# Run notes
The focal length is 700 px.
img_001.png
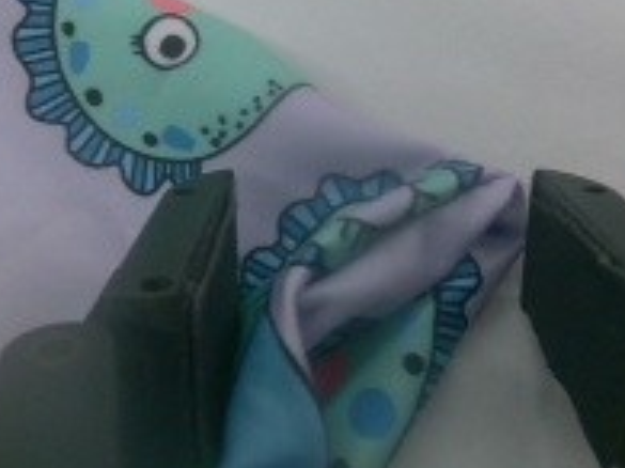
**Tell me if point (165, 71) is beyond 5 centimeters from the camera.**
Yes.

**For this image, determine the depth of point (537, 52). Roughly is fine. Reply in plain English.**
The camera sees point (537, 52) at a depth of 13 centimeters.

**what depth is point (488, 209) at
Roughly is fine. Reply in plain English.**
Seen from the camera, point (488, 209) lies at a depth of 9 centimeters.

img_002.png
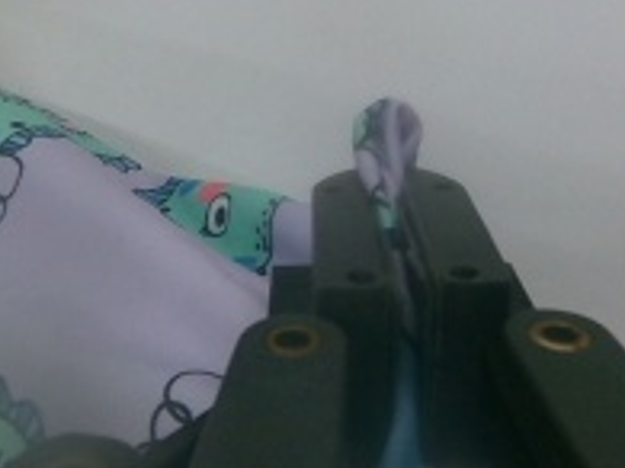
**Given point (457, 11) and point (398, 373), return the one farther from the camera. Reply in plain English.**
Of the two, point (457, 11) and point (398, 373), the farther is point (457, 11).

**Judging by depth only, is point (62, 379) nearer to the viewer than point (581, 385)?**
No.

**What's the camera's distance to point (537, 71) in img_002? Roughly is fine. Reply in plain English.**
Point (537, 71) in img_002 is at a depth of 22 centimeters.

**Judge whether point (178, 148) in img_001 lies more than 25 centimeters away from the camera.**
No.

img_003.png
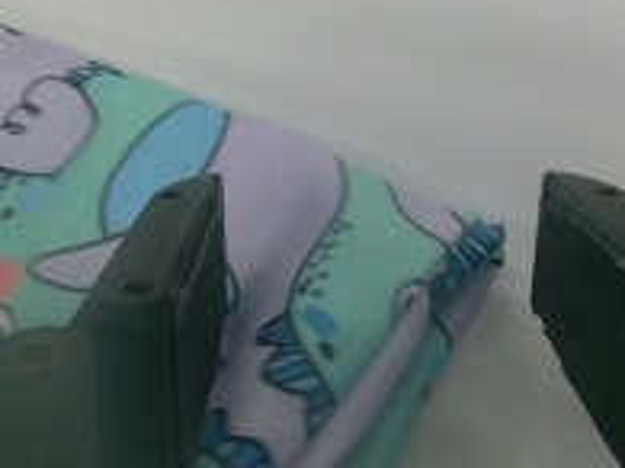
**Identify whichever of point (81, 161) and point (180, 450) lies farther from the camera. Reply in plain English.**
Of point (81, 161) and point (180, 450), the one sitting further away is point (81, 161).

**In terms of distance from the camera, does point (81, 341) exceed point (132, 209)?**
No.

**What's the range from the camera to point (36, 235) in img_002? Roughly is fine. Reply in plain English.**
Measured from the camera, point (36, 235) in img_002 is 12 centimeters away.

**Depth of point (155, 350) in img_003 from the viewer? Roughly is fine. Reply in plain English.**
From where the picture was taken, point (155, 350) in img_003 is about 7 centimeters away.

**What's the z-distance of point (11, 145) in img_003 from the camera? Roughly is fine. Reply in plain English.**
The camera is separated from point (11, 145) in img_003 by 12 centimeters.

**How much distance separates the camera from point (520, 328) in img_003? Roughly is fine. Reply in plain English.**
Point (520, 328) in img_003 has a depth from the camera of 12 centimeters.

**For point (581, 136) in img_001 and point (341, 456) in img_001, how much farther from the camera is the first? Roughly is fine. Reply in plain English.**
Subtracting the depth of point (341, 456) in img_001 from that of point (581, 136) in img_001 gives 3 centimeters.

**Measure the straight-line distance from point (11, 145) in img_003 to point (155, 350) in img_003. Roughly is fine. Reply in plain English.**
Straight-line distance, point (11, 145) in img_003 to point (155, 350) in img_003: 7 centimeters.

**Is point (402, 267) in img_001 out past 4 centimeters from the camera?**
Yes.

